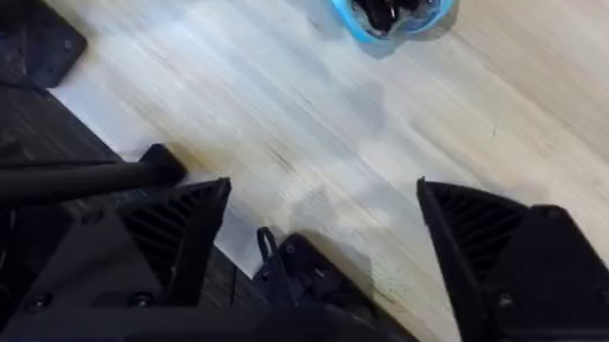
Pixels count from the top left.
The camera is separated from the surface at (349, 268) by 0.421 m.
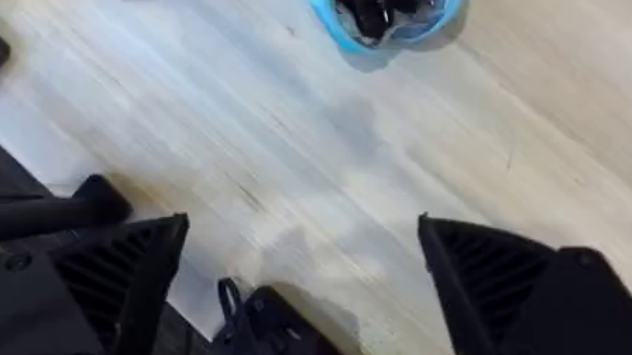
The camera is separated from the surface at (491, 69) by 0.408 m.
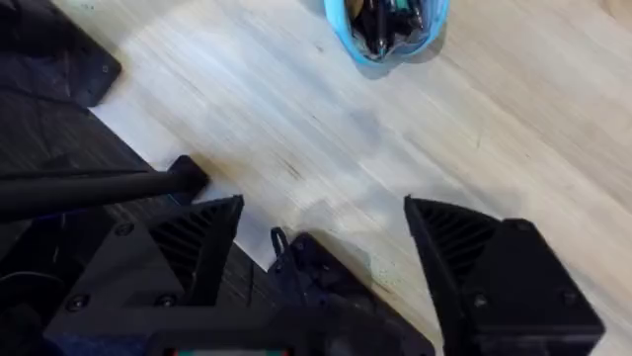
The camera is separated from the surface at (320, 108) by 0.413 m.
